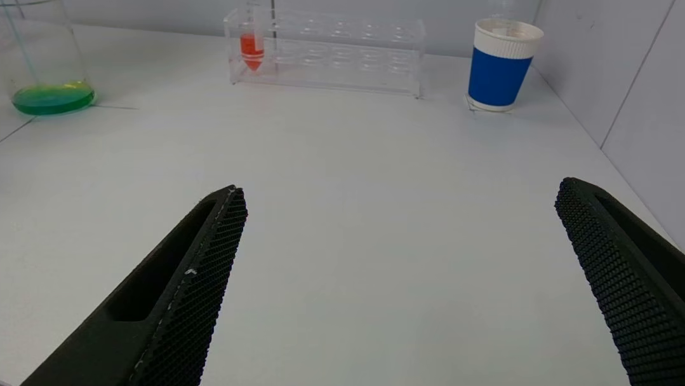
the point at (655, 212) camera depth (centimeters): 35
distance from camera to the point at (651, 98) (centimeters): 37
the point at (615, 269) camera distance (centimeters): 9
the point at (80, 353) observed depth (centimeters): 7
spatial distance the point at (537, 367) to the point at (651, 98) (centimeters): 29
